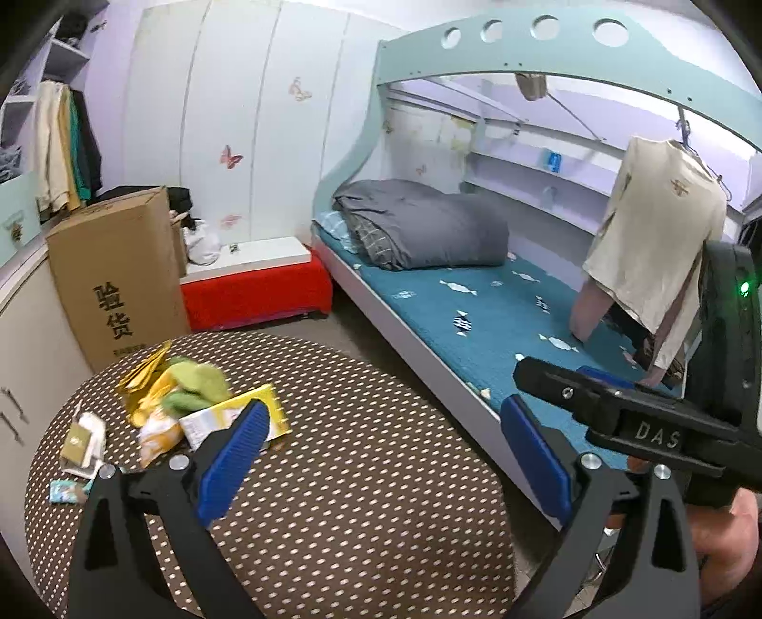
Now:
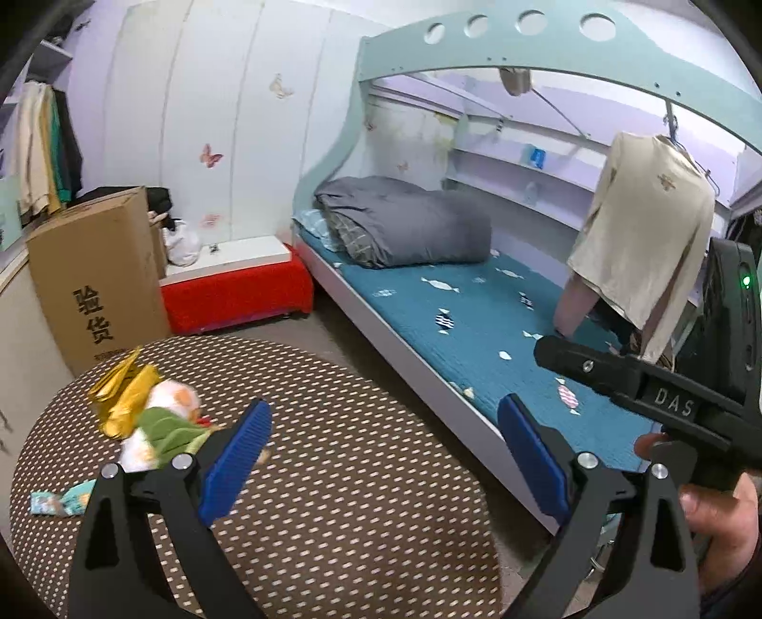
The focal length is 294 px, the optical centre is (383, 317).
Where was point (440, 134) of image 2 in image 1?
[458, 137]
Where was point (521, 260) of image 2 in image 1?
[537, 264]
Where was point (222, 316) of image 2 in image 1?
[242, 315]
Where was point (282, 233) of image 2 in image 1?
[301, 234]
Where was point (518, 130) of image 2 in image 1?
[535, 134]
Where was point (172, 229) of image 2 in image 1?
[192, 228]
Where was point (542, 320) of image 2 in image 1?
[557, 323]
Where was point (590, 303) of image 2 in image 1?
[605, 307]
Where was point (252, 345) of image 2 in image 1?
[276, 341]
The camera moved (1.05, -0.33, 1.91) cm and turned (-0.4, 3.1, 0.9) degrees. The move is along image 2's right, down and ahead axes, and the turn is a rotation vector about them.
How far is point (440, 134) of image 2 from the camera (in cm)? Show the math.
Match in image 1: (458, 137)
Lens distortion: too large to triangulate
Estimated depth ≈ 177.1 cm
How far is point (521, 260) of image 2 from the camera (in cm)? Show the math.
Match in image 1: (537, 264)
Lens distortion: too large to triangulate
Estimated depth ≈ 174.2 cm
